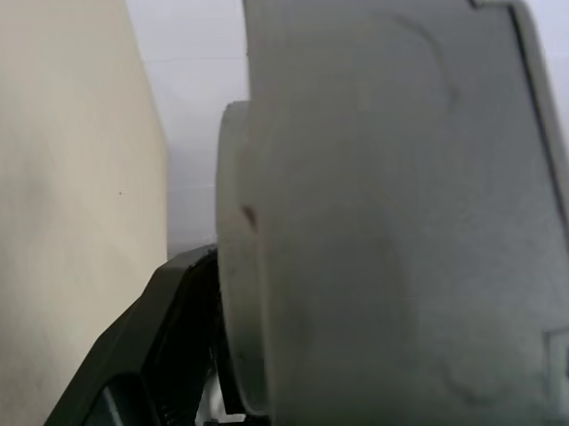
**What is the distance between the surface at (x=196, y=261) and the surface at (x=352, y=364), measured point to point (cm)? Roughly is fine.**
My estimate is 4cm.

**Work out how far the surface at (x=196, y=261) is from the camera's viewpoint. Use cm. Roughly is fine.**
I'd say 8cm.

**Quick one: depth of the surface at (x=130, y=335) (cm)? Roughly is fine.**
Its depth is about 6cm.

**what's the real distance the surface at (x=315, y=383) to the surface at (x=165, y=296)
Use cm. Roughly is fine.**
3cm or so.

